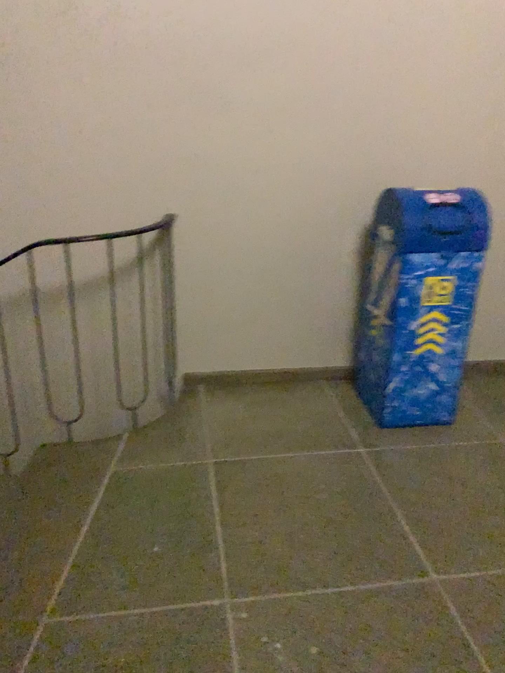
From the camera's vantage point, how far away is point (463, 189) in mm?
2559

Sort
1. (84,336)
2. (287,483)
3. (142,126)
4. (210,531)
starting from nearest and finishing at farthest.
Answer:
(210,531) < (287,483) < (142,126) < (84,336)

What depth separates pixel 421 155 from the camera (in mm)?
2717

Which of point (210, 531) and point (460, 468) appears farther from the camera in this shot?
point (460, 468)

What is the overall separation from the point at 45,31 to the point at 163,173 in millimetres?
736

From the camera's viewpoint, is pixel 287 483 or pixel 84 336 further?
pixel 84 336

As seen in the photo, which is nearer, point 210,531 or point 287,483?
point 210,531

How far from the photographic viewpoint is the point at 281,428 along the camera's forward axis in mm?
2625

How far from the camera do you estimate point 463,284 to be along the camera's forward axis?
91.1 inches

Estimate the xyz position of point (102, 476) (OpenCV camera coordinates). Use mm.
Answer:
(-606, 597, 2270)

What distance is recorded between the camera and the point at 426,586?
177 centimetres

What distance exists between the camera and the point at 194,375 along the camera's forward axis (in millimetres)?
3018

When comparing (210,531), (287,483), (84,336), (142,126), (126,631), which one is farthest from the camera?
(84,336)

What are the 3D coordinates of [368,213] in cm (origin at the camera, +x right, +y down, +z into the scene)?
(59, -59, 284)

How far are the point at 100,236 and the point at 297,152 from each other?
101 centimetres

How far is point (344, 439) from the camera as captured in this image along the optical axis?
2.55 m

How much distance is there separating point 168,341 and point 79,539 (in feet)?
3.88

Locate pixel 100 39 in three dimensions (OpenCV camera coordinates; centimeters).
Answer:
(-64, -122, 236)

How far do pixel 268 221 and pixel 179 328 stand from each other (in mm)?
720

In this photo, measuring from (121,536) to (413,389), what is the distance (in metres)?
1.44

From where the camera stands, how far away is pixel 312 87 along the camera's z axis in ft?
8.36

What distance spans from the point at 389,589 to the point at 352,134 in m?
1.96

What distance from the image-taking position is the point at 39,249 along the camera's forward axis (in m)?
2.61
